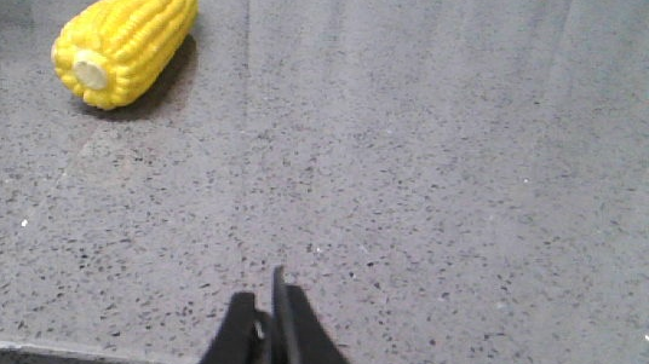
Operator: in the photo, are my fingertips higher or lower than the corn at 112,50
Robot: lower
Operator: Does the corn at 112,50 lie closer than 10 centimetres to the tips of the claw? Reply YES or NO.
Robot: NO
